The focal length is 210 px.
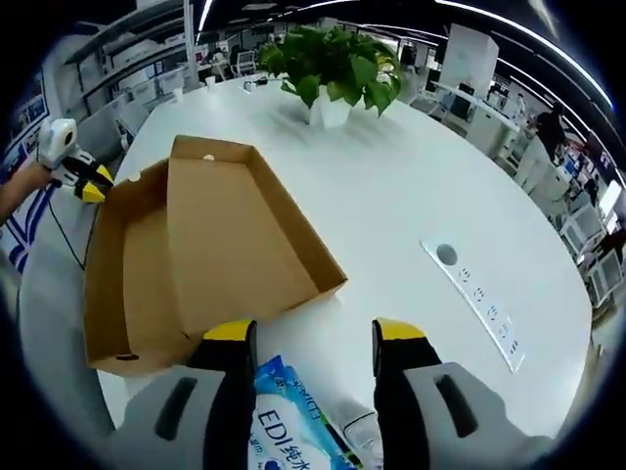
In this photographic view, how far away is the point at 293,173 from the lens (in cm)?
37.6

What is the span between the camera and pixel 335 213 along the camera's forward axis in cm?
31.6

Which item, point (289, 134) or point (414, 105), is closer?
point (289, 134)

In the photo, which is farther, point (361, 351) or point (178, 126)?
point (178, 126)

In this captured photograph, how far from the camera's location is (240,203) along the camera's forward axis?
27.6cm

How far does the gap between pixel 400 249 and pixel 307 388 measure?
0.220 metres

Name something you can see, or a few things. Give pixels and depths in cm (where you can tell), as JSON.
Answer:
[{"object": "blue wet-wipe pack", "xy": [293, 425]}, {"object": "tabletop", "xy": [411, 186], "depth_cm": 36.9}, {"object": "socket strip", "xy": [479, 303], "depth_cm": 22.1}]

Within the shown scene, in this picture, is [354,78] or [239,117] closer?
[354,78]

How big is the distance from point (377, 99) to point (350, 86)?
64mm

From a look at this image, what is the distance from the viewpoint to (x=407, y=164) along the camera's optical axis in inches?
16.39

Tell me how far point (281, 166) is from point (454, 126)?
3.894 m

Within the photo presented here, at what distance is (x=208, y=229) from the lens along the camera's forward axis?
211 mm

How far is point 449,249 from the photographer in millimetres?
280

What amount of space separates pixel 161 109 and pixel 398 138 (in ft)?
4.265

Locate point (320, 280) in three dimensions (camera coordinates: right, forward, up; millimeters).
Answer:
(7, 229, -56)

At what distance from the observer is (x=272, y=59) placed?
0.366 metres

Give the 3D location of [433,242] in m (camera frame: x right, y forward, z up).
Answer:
(0.190, 0.288, -0.018)

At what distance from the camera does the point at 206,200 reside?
24.3 centimetres
